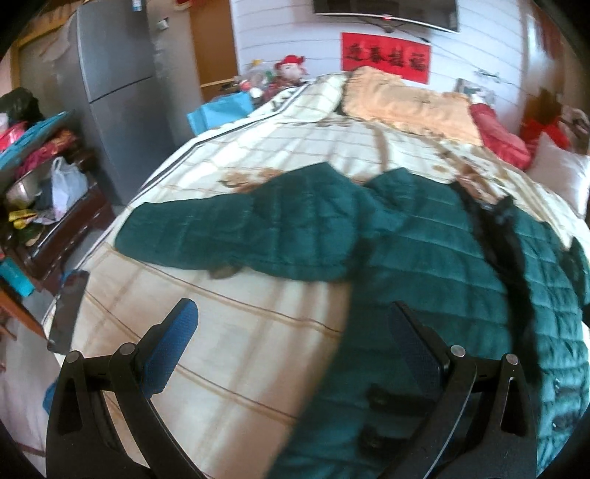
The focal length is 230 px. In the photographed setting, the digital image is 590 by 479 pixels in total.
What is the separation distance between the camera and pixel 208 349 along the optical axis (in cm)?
20.3

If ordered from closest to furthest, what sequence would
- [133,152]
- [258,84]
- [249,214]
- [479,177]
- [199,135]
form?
1. [249,214]
2. [479,177]
3. [199,135]
4. [258,84]
5. [133,152]

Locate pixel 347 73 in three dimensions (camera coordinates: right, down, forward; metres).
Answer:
(0.288, -0.857, 0.903)

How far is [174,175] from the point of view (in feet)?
1.51

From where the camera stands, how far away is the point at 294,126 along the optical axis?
65.0 cm

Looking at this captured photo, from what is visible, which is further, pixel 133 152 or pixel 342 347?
pixel 133 152

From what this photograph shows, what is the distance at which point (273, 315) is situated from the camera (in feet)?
0.75

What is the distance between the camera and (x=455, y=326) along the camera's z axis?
0.537ft

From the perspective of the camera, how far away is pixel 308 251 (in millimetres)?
243

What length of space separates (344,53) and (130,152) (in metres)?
1.37

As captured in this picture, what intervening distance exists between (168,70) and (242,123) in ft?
3.85

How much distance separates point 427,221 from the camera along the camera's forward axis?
10.39 inches

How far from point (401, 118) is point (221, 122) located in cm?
76.0

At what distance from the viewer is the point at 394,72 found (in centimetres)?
85.5

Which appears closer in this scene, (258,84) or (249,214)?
(249,214)

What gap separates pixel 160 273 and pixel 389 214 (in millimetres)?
314

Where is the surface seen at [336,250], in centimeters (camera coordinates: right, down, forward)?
(4.8, 0.9, 24.3)

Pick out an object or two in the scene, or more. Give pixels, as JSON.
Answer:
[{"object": "cluttered shelf", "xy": [37, 177]}, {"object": "grey fridge", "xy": [118, 85]}]
